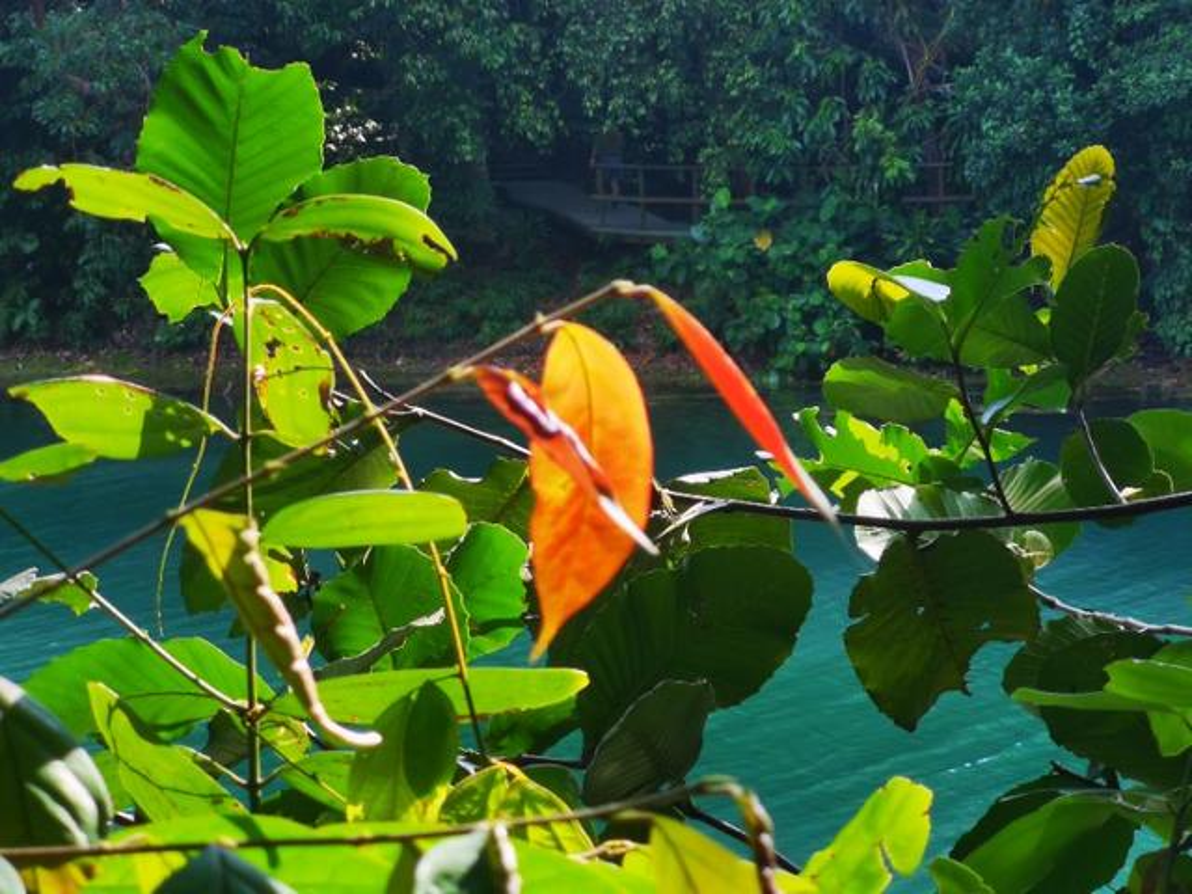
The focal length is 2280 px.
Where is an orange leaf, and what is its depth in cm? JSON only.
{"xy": [563, 498], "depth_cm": 88.1}
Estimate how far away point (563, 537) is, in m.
0.874
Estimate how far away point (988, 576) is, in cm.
151.9
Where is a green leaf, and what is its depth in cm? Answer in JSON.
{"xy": [446, 678], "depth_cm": 105.9}
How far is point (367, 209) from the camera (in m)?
1.072
